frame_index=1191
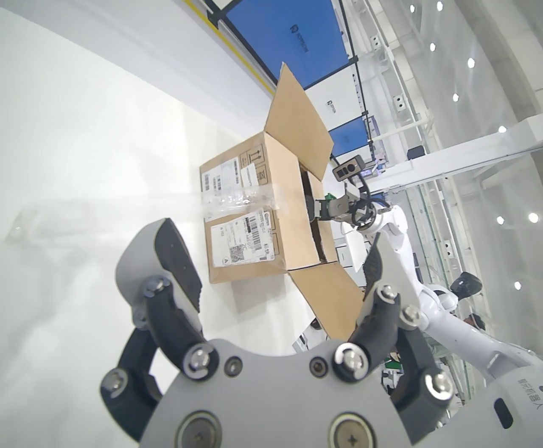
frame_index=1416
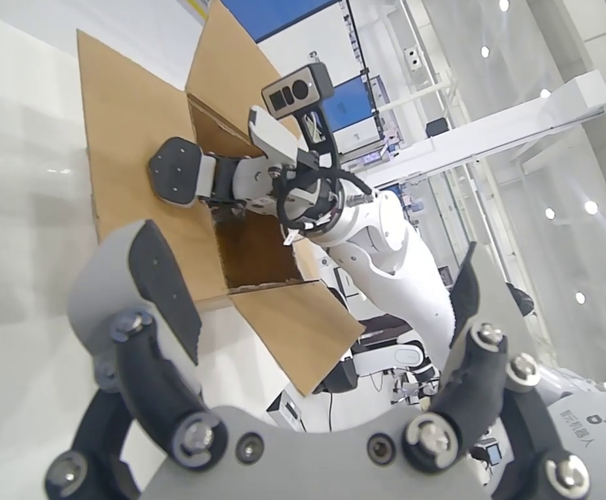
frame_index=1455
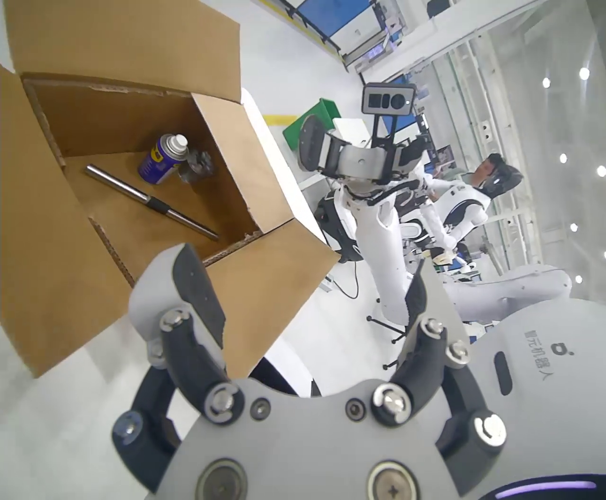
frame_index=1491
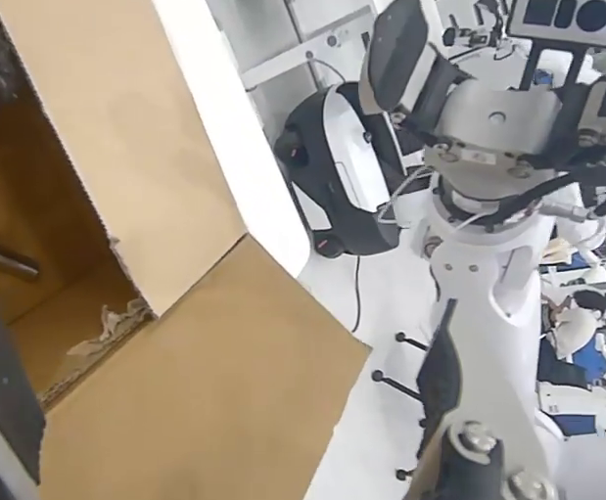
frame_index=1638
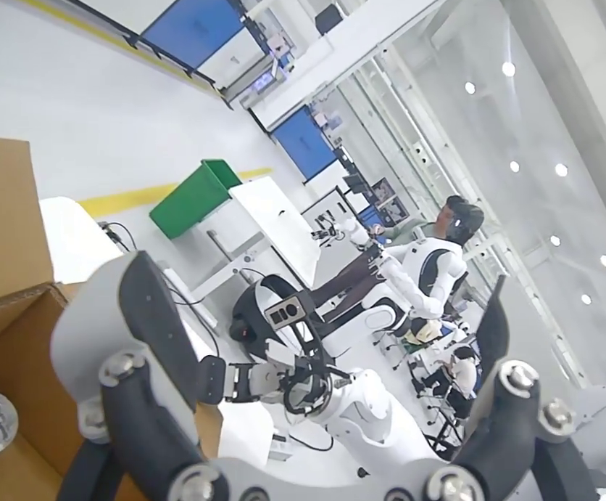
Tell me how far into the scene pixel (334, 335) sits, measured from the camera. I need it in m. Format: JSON {"answer_m": 2.0}
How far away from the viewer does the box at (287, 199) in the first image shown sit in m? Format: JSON {"answer_m": 0.3}
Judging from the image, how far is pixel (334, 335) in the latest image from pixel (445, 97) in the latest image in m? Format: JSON {"answer_m": 5.1}
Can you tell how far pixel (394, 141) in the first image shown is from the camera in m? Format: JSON {"answer_m": 5.3}
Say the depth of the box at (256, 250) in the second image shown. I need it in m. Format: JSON {"answer_m": 0.5}
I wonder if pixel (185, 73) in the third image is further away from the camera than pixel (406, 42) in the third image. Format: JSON {"answer": false}
